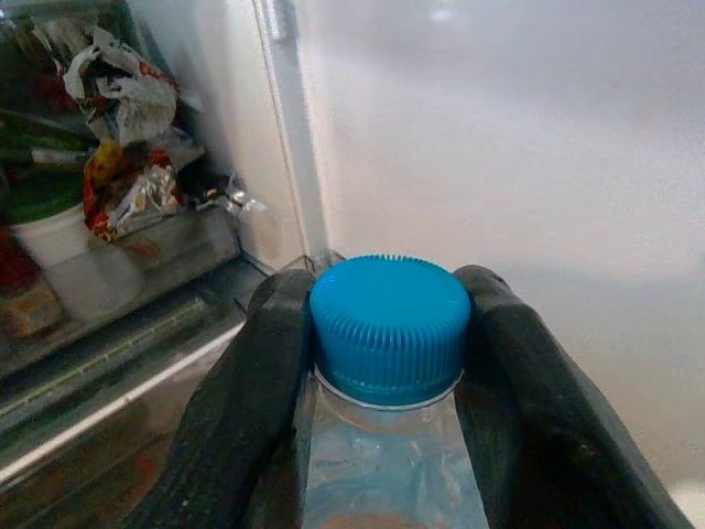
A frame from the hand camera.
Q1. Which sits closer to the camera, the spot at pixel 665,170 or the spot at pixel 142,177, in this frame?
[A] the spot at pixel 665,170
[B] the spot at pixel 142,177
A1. A

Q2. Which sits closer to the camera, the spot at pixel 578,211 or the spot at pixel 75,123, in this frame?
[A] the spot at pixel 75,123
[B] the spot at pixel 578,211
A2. B

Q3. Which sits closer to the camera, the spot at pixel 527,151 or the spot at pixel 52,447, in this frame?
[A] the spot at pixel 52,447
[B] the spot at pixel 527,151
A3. B

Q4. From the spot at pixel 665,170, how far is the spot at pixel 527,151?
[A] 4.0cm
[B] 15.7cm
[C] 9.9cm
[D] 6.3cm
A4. D

